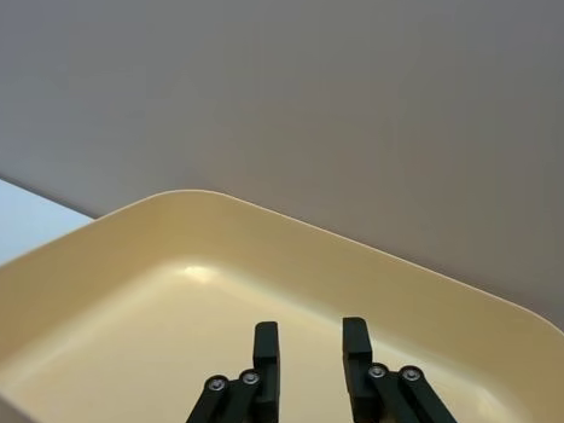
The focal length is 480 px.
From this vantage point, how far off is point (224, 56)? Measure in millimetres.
391 mm from the camera.
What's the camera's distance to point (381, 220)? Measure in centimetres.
Depth: 38.2 cm.
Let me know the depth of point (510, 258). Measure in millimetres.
Approximately 344 mm.
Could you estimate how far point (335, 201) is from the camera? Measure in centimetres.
It's 39.5 cm away.
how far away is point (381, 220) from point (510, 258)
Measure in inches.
roughly 4.0 in
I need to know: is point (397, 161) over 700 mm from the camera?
nope
